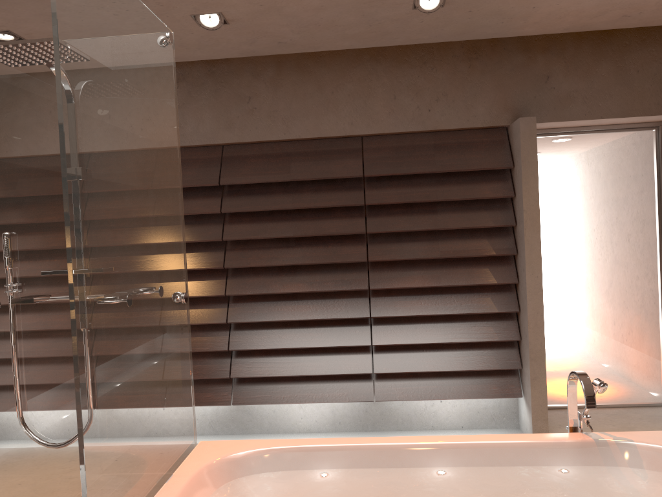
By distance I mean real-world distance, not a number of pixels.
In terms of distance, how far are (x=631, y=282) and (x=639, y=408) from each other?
0.89 m

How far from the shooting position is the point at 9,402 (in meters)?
2.45

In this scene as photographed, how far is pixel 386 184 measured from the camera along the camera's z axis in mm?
3884

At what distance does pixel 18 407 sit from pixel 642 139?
4.12m

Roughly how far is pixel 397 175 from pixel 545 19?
1.26 meters

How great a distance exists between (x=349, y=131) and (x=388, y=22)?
2.80 feet

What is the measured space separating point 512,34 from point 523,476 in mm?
2600

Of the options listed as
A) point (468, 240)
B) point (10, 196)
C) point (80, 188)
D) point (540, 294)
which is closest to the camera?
point (80, 188)

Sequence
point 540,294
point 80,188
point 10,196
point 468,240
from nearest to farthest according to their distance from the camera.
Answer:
point 80,188
point 10,196
point 540,294
point 468,240

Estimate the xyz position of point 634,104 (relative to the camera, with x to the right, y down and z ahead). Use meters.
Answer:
(1.98, -0.94, 3.75)

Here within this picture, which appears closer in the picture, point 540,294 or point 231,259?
point 540,294

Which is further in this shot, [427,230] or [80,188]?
[427,230]

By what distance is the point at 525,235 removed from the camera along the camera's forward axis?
358 centimetres

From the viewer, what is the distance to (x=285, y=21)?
3.10m

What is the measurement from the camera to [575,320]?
4099 mm

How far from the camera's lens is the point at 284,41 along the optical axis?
3433 mm

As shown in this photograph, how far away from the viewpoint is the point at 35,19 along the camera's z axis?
2.92 metres

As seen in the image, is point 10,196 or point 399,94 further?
point 399,94

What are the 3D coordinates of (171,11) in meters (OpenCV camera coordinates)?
(-0.80, -1.20, 2.89)

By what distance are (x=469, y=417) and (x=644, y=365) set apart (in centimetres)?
131

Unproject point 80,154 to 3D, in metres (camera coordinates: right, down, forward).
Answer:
(-0.68, -0.26, 1.56)

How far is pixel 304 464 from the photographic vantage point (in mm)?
2269

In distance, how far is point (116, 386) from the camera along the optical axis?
171 centimetres
